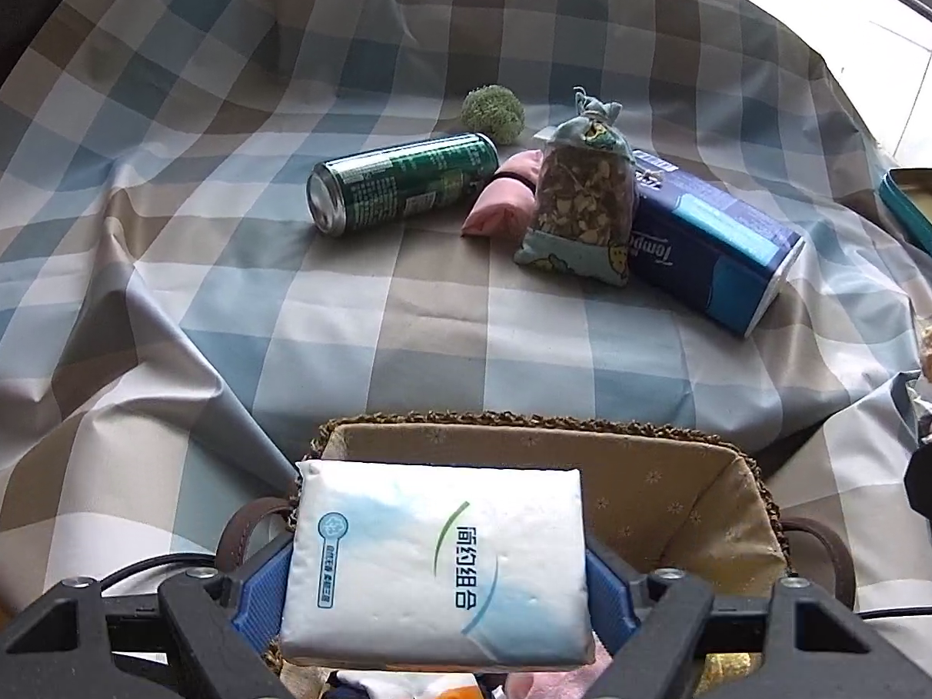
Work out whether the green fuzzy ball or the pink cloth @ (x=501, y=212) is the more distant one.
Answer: the green fuzzy ball
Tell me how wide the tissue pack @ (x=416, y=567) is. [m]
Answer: approximately 0.063 meters
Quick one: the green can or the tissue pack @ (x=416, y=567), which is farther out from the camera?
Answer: the green can
